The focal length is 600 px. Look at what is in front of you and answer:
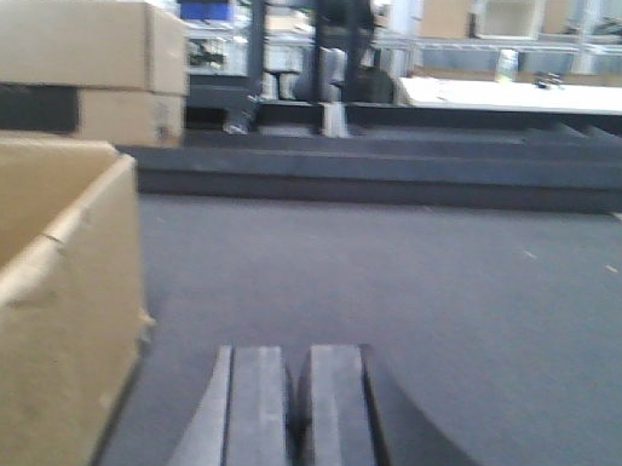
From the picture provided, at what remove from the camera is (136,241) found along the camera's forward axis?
1.616 ft

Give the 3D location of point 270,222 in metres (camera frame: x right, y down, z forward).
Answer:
(-0.059, -0.016, 0.869)

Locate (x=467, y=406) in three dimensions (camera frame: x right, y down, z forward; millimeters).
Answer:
(133, 147, 519)

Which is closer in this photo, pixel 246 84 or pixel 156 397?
pixel 156 397

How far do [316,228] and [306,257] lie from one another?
0.312 feet

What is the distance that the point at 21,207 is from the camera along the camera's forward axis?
50.3 cm

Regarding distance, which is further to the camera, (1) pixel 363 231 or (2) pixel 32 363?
(1) pixel 363 231

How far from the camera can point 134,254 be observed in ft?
1.623

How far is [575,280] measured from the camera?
0.743 meters

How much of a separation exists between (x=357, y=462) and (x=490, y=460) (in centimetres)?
42.5

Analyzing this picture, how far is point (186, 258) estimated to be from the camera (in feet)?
2.473

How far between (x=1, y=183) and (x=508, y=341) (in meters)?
0.494

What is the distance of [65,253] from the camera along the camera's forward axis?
337 mm

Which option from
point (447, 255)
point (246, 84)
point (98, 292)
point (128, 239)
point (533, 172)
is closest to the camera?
point (98, 292)

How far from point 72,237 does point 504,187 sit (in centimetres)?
76.1

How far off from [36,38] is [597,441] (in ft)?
2.974

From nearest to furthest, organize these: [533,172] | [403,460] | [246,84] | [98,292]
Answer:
[403,460]
[98,292]
[533,172]
[246,84]

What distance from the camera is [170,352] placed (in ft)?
1.858

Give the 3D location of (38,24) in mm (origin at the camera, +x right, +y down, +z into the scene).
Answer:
(-418, -319, 905)

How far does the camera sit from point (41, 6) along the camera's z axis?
0.893m

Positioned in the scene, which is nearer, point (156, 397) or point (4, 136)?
point (156, 397)

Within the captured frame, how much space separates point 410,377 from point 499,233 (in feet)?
1.260

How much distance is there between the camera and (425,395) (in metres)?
0.529
